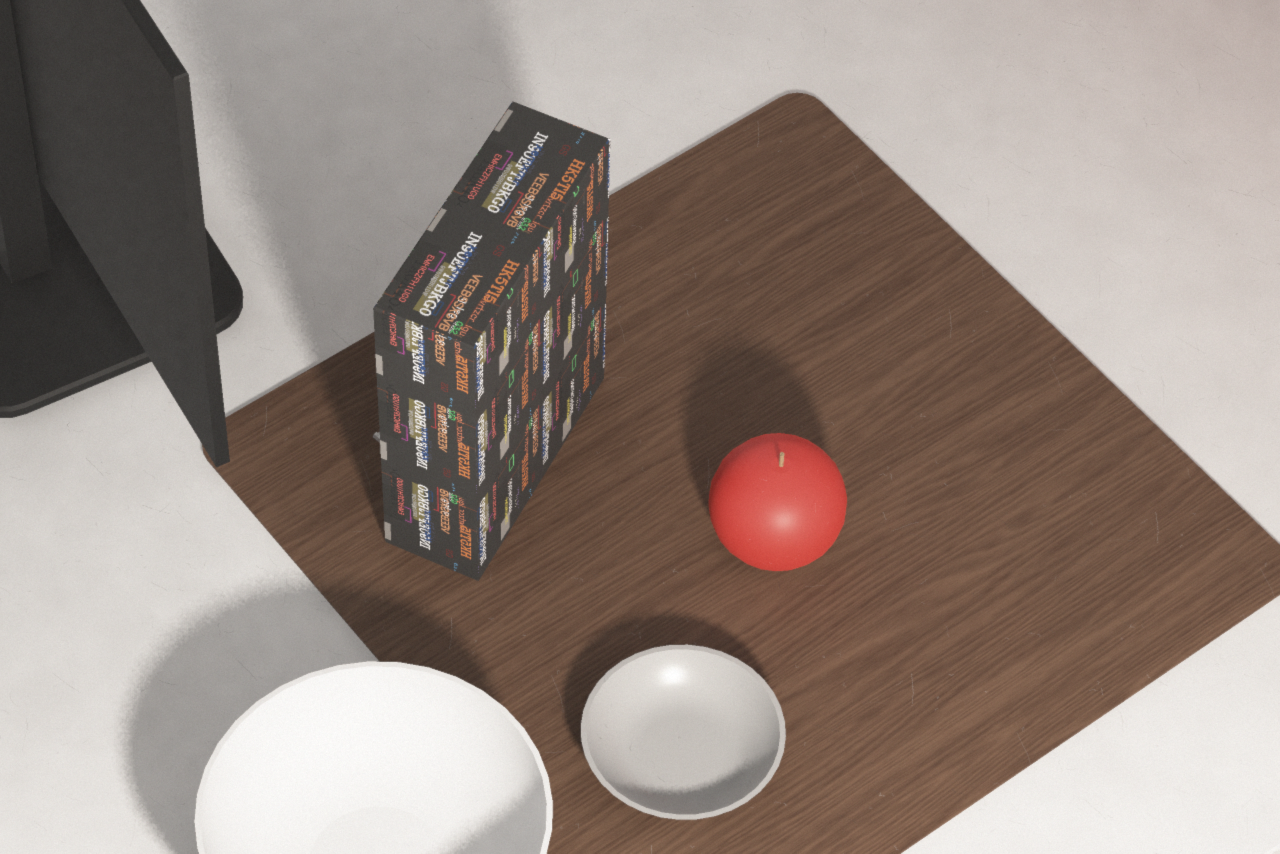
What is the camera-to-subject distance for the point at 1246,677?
6.866 ft

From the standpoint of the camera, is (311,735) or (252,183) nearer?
(311,735)

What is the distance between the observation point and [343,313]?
222.4 centimetres

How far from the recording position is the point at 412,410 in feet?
6.610

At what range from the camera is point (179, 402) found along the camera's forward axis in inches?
81.50

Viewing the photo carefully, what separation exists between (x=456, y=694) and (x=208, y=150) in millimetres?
441

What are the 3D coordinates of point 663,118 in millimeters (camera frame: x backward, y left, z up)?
(-2317, -14, 184)

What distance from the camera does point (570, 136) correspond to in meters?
2.028

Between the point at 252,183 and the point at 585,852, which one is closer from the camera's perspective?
the point at 585,852

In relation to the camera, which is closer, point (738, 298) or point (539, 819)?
point (539, 819)

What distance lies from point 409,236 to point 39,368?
0.757 ft

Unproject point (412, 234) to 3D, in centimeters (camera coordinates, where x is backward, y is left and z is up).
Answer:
(-226.0, 13.2, 11.2)

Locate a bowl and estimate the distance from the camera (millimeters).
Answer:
[683,732], 2057 millimeters

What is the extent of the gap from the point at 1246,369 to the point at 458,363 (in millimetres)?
506

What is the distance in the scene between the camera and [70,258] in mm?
2230

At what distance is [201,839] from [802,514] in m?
0.368

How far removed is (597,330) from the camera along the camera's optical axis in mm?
2146

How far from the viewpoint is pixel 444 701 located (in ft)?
6.630
